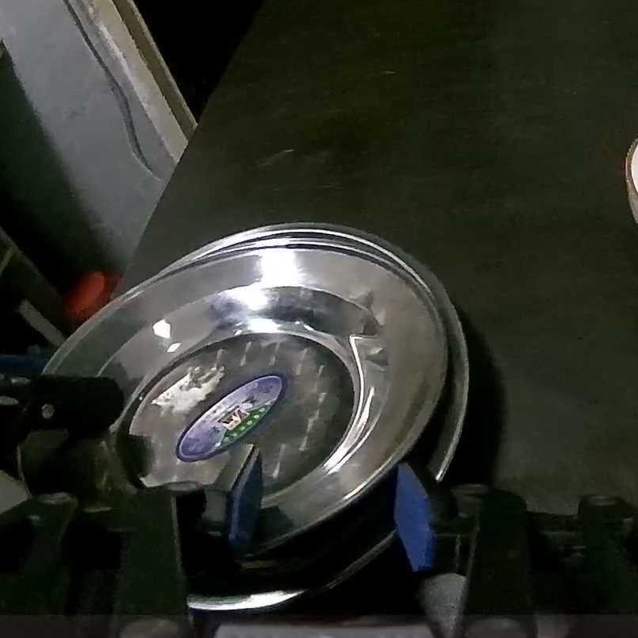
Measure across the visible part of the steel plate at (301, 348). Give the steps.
Physical span ≈ 12.0 cm
Opposite edges: (135, 479), (406, 263)
Span in the image = √((406 − 135)² + (479 − 263)²) = 347 px
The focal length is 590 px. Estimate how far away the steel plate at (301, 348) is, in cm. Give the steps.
Depth = focal length × physical span / span in the image = 590 × 12.0 / 347 = 20.4 cm
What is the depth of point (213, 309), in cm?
23.3
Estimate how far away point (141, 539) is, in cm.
7.8
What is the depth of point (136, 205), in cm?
118.4
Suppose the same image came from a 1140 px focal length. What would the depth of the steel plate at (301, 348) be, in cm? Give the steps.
Depth = focal length × physical span / span in the image = 1140 × 12.0 / 347 = 39.4 cm
